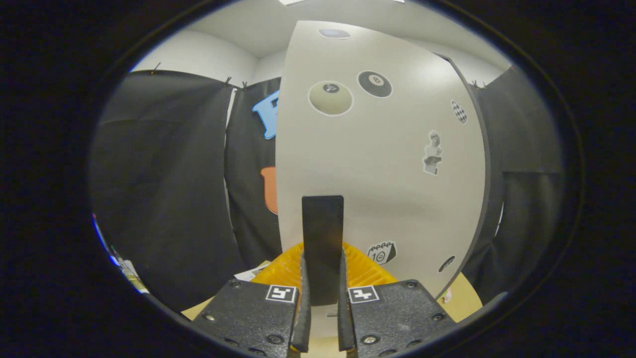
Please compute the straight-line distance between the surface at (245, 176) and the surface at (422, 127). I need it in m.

1.000 m

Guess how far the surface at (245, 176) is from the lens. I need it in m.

0.952 m

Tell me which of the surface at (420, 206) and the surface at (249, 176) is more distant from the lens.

The surface at (249, 176)

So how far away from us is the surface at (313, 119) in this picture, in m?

0.171 m

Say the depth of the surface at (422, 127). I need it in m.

0.188 m

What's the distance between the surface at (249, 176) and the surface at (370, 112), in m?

0.935 m

